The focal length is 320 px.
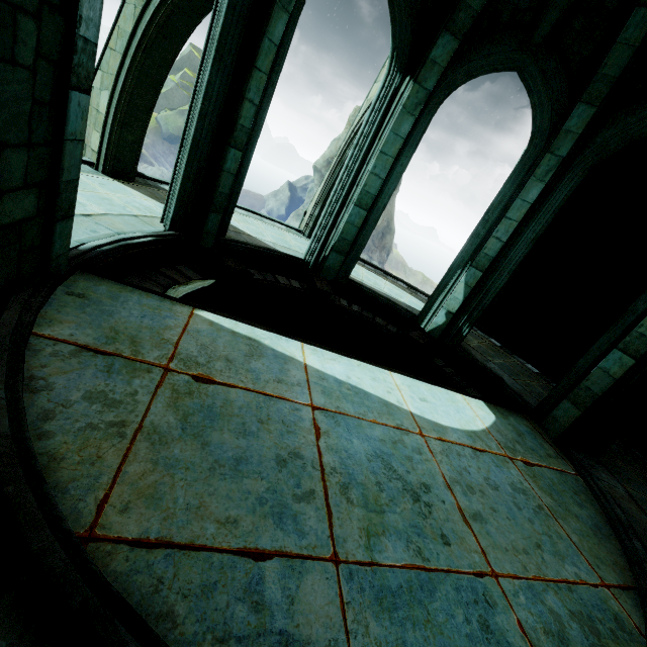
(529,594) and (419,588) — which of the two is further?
(529,594)

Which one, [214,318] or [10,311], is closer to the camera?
[10,311]

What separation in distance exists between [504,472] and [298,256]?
6.75 m

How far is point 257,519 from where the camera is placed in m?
2.38

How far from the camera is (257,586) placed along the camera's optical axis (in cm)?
202

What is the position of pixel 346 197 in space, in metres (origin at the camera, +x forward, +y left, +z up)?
(7.84, -0.55, 3.05)

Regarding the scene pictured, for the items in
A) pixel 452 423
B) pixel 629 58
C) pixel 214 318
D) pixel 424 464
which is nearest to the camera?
pixel 424 464

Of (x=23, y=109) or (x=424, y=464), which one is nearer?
(x=23, y=109)

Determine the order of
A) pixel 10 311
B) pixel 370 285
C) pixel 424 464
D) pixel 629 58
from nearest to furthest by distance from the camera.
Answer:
pixel 10 311 → pixel 424 464 → pixel 629 58 → pixel 370 285

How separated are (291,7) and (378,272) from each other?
808cm

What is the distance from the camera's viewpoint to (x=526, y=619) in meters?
2.66

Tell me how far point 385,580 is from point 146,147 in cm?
6781

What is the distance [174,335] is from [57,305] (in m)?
1.14

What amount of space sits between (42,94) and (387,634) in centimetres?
464

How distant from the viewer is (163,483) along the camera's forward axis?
90.4 inches

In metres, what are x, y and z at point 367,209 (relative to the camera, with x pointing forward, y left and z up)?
(7.74, -1.05, 2.72)

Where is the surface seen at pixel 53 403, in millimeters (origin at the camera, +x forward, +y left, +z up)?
(2432, 2033, -604)

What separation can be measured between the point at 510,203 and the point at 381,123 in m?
3.38

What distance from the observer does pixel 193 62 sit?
60.4 metres

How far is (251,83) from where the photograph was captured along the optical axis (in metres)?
5.29

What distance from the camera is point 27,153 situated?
256cm

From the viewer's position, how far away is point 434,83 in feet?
21.5

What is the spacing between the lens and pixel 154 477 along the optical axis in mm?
2305
